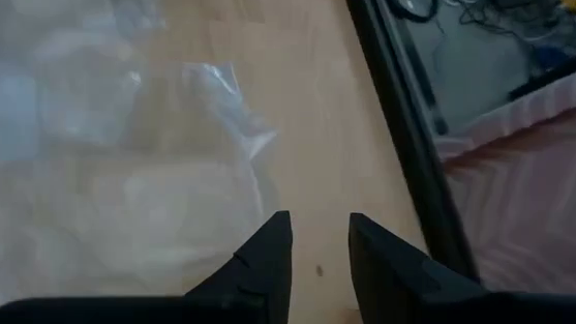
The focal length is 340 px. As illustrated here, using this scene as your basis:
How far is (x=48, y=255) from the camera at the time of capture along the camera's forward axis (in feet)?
0.51

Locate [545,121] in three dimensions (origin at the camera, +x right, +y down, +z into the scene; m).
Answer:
(0.529, -0.083, 0.692)

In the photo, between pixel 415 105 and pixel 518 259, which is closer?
pixel 415 105

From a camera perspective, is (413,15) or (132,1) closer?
(132,1)

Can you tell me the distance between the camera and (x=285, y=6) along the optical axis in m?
0.27

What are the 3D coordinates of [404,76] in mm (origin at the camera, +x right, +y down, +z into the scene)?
(92, -68, 266)

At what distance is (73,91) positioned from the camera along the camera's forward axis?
0.18 metres

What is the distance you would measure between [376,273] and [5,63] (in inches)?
8.26

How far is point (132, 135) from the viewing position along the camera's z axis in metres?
0.19

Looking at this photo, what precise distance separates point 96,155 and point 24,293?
7.1 cm

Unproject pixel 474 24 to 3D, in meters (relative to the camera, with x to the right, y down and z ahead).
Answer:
(0.947, -0.699, 1.714)

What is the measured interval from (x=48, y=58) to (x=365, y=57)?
0.22 metres

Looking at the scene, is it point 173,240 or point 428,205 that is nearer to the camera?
point 173,240

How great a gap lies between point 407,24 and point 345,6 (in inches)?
54.68

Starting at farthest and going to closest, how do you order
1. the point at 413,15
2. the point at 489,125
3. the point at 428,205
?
the point at 413,15
the point at 489,125
the point at 428,205

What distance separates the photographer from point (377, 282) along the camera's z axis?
0.249 ft

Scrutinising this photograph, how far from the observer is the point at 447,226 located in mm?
238

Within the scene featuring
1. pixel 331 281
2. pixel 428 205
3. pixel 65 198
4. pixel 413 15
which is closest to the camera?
pixel 65 198

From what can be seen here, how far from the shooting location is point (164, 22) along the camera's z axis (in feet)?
0.72

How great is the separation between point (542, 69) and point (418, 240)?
2094 millimetres

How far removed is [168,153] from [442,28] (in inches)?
68.03

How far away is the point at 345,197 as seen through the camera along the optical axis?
0.23 metres

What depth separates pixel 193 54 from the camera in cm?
22.1
